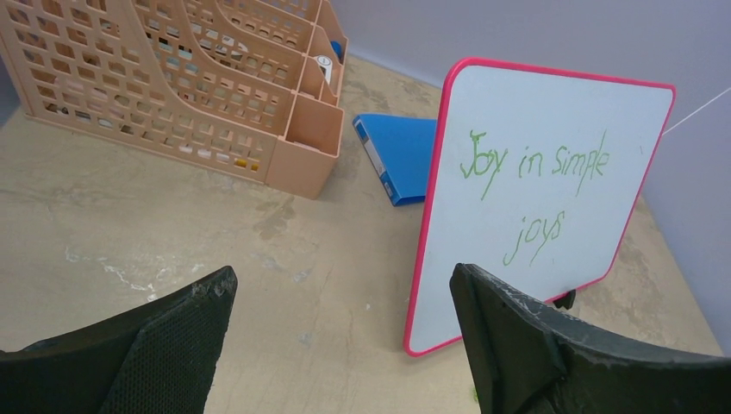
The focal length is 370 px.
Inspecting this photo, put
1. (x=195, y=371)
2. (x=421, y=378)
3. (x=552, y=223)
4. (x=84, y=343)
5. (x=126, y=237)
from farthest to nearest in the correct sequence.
1. (x=552, y=223)
2. (x=421, y=378)
3. (x=126, y=237)
4. (x=195, y=371)
5. (x=84, y=343)

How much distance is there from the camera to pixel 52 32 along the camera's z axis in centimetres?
31.5

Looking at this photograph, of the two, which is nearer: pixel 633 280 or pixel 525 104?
pixel 525 104

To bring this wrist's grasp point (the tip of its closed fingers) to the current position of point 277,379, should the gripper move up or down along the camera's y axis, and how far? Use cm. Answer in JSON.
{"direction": "down", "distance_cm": 13.7}

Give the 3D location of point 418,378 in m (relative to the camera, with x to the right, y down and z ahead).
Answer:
(0.053, 0.186, 0.410)

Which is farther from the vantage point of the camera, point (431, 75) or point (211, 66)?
point (431, 75)

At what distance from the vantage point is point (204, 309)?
119mm

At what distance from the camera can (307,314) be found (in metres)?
0.40

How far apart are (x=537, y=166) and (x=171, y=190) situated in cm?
39.9

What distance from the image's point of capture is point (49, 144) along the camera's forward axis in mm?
385

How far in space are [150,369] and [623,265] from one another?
0.79m

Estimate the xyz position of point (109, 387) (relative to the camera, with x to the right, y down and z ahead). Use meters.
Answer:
(-0.056, 0.038, 0.078)

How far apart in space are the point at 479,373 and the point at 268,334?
0.959ft

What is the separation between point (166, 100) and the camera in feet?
1.18

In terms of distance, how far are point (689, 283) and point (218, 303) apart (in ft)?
3.14

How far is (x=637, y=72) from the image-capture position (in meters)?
0.73

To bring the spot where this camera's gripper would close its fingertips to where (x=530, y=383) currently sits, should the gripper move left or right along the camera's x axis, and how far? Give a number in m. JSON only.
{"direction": "right", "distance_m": 0.047}

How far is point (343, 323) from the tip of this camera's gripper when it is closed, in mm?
281

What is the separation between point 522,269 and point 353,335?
0.21m

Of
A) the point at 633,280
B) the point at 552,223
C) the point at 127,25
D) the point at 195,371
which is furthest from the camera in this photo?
the point at 633,280

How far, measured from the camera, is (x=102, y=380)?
0.08 metres

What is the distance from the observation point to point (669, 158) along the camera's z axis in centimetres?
85.6

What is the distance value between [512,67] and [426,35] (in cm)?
40.4

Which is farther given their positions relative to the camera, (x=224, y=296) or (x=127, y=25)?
(x=127, y=25)

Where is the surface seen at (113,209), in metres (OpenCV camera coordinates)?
(-0.265, -0.002, 0.376)

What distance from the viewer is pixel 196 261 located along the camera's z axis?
0.38 meters

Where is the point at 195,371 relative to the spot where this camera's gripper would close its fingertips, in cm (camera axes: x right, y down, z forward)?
(-4.7, 2.5, -3.4)
